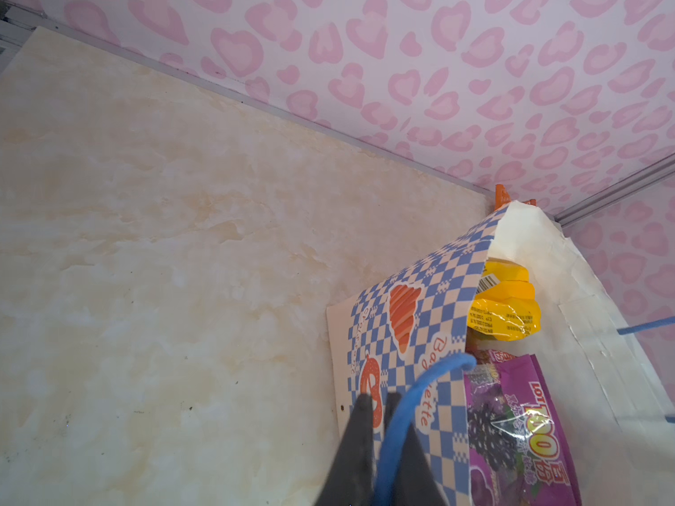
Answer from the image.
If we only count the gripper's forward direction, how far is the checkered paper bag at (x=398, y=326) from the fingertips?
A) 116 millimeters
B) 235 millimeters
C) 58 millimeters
A
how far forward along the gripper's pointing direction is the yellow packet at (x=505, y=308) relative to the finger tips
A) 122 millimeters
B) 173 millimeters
B
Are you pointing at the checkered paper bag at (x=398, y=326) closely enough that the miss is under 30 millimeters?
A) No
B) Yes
A
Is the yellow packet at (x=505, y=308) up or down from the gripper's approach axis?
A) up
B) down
B
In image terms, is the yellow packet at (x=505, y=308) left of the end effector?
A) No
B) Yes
A
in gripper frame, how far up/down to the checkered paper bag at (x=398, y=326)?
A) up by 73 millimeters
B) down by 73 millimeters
B
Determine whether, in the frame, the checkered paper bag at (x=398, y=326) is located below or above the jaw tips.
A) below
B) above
B
